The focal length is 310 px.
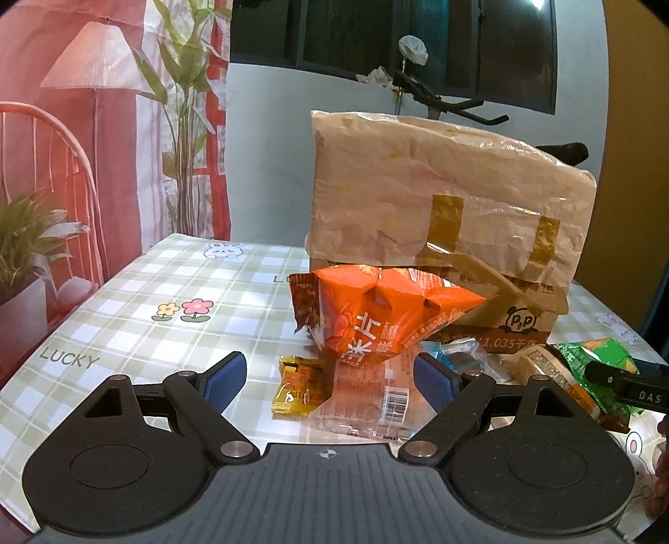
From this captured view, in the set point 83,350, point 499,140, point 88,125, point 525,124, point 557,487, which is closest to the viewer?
point 557,487

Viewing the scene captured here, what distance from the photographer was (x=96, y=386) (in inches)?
9.05

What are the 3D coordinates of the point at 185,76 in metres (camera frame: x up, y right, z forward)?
(0.464, -0.322, 0.540)

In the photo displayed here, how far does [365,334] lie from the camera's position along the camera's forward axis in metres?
0.198

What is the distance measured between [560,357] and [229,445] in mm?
309

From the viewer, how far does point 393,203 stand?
0.259 meters

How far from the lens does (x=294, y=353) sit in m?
0.312

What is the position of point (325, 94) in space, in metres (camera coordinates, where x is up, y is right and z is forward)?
(0.877, -0.012, 1.277)

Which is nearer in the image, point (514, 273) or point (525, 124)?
point (514, 273)

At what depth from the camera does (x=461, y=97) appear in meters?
1.397

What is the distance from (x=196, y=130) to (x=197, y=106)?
0.062 m

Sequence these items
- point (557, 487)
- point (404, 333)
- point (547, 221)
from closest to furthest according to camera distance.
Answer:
1. point (557, 487)
2. point (404, 333)
3. point (547, 221)

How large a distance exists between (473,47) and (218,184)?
1.569 meters

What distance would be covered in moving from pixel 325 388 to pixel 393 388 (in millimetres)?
66

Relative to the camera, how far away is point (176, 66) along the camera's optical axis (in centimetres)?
49.6

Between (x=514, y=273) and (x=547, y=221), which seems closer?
(x=547, y=221)

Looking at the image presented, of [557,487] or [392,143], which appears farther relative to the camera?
[392,143]

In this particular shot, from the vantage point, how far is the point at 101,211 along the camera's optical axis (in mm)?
411

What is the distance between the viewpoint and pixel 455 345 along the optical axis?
293 mm

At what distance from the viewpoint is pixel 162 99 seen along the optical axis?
491 mm

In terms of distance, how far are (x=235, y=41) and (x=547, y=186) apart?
1403 mm

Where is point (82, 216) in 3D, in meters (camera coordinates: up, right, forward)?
(0.102, -0.381, 0.366)

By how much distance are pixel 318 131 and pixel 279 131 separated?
1099 millimetres
